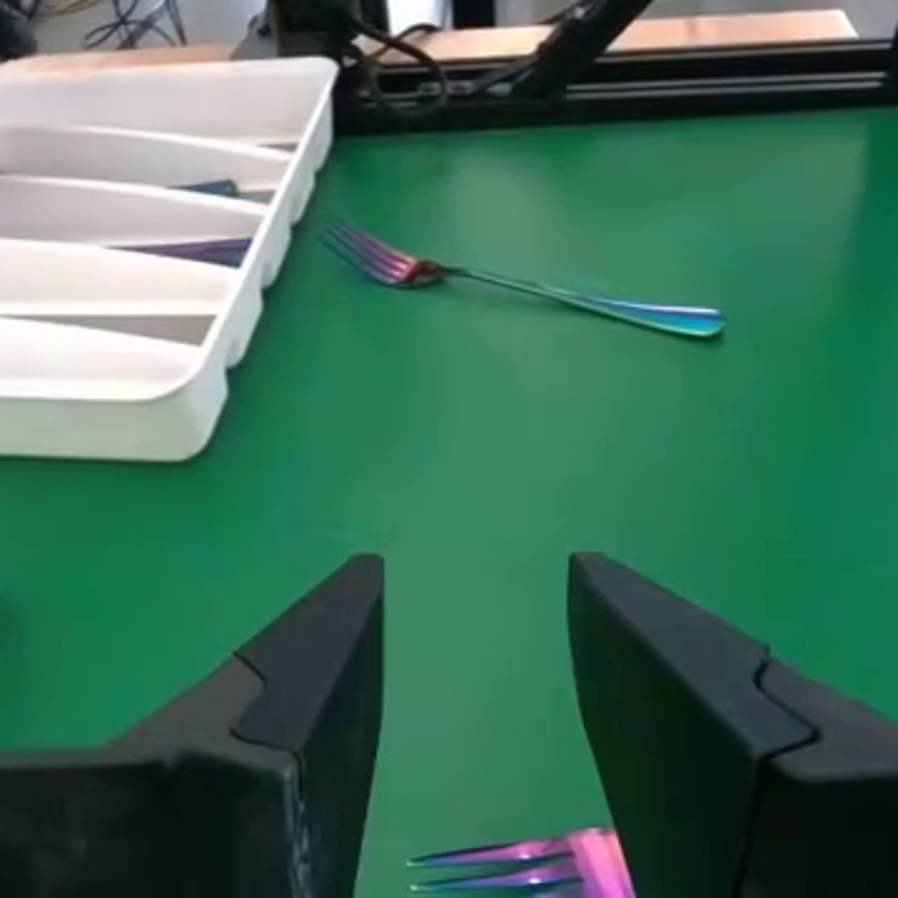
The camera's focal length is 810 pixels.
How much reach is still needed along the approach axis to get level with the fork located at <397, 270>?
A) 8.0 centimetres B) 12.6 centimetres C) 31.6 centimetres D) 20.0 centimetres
C)
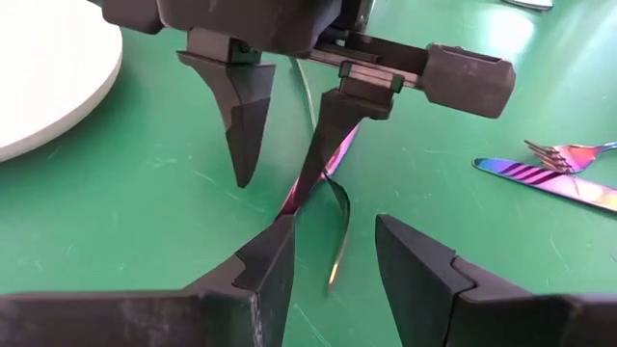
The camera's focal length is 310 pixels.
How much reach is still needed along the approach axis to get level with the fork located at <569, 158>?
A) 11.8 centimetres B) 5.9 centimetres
A)
